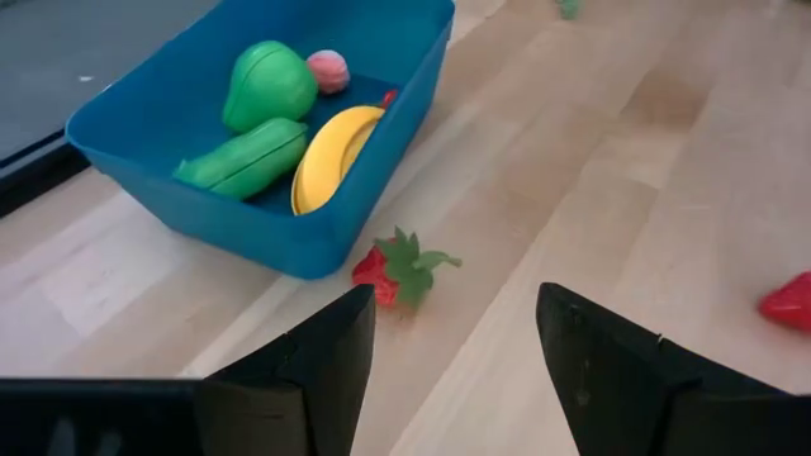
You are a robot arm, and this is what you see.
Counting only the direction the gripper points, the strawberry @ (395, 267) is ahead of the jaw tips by 0.070 metres.
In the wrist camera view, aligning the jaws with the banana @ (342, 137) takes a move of 0.046 metres left and 0.028 metres up.
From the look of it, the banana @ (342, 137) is 0.219 metres from the camera.
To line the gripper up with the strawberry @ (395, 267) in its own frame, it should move 0.016 metres left and 0.022 metres down.
